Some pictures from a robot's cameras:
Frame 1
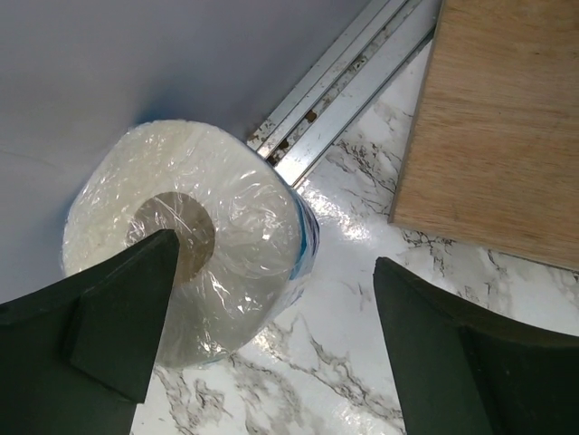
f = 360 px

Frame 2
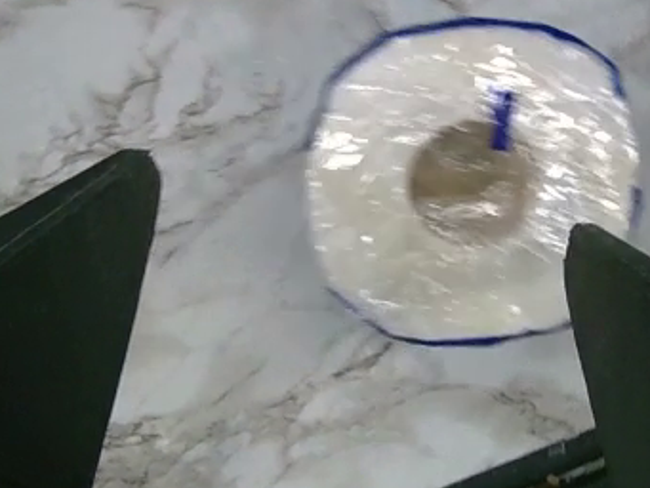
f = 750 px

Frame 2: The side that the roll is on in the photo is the right.
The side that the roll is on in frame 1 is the left.
